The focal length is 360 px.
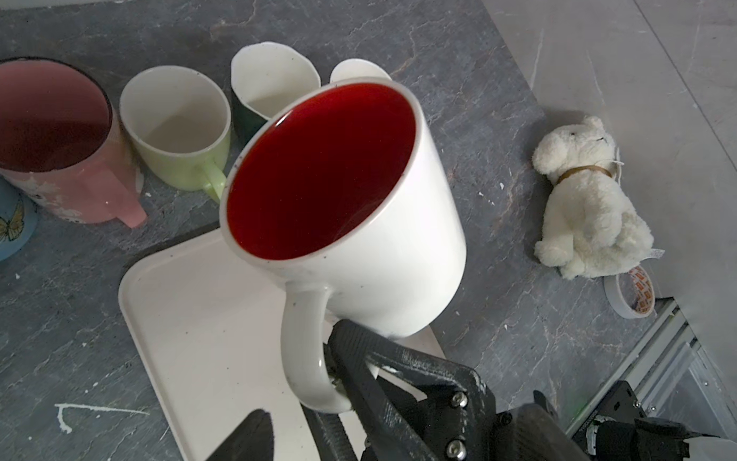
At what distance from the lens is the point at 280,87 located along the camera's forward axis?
14.41 inches

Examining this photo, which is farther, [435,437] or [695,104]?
[695,104]

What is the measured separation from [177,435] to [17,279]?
189 millimetres

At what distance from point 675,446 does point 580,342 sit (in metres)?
0.19

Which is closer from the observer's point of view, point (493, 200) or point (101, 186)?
point (101, 186)

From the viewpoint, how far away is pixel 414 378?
14.7cm

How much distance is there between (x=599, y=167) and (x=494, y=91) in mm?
209

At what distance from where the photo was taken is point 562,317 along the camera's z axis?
0.52 m

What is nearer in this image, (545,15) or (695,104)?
(695,104)

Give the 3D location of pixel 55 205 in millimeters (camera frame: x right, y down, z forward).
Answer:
(-256, -20, 317)

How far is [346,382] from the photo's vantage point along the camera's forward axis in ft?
0.40

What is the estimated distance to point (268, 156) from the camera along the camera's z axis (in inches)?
6.29

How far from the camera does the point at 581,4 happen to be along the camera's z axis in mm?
569

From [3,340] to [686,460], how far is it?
62.3 centimetres

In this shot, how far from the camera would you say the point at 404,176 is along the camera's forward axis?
113 millimetres

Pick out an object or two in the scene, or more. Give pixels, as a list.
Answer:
- pale green mug [177, 132]
- pink mug [46, 143]

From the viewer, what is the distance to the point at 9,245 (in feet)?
1.07

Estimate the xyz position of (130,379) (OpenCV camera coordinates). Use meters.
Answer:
(-0.213, 0.126, 0.343)
